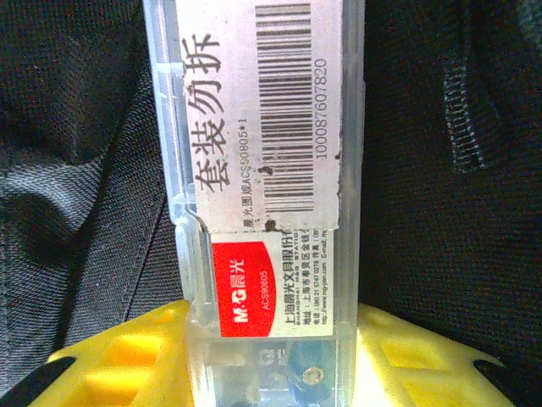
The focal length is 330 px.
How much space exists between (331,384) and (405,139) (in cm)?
6.0

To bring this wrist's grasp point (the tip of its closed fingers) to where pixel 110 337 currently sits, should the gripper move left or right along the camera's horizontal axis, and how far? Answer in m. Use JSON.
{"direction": "left", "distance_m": 0.036}

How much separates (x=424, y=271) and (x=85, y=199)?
11.7 centimetres

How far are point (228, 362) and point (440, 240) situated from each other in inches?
2.20

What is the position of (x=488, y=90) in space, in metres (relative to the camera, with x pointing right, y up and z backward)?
(0.047, 0.024, -0.071)

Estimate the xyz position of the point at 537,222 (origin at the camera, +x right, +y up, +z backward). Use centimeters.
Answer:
(5.3, -0.4, -6.6)

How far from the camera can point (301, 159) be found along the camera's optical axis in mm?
59

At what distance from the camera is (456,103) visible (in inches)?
2.85

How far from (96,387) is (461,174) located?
0.087 metres

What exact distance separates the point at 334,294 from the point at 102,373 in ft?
0.155

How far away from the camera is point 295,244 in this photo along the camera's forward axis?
0.063 metres

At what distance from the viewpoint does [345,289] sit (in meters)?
0.068

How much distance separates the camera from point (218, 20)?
0.055 meters

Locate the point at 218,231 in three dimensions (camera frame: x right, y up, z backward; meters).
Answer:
(-0.010, -0.005, -0.063)

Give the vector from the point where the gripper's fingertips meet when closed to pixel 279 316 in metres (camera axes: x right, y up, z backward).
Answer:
(0.001, 0.011, 0.026)

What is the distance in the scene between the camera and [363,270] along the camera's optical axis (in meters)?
0.090

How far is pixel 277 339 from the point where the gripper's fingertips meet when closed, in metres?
0.025

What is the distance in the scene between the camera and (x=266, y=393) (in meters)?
0.074

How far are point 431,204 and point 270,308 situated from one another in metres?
0.045

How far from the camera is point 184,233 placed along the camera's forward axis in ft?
0.211

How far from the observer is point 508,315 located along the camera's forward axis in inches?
2.67
